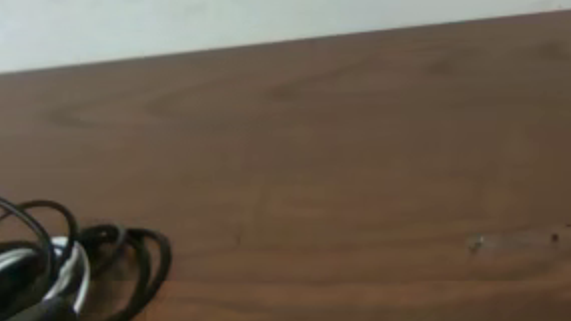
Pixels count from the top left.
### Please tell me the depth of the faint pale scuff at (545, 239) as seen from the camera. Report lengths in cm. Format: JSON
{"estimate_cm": 33.6}

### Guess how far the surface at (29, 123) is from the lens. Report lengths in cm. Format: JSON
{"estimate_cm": 60.0}

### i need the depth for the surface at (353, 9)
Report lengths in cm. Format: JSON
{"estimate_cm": 60.9}

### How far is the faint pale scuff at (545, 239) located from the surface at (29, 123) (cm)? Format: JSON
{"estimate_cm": 44.9}

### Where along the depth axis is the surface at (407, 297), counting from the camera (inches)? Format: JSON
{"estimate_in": 13.0}

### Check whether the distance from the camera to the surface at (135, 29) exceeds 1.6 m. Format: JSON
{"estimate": false}

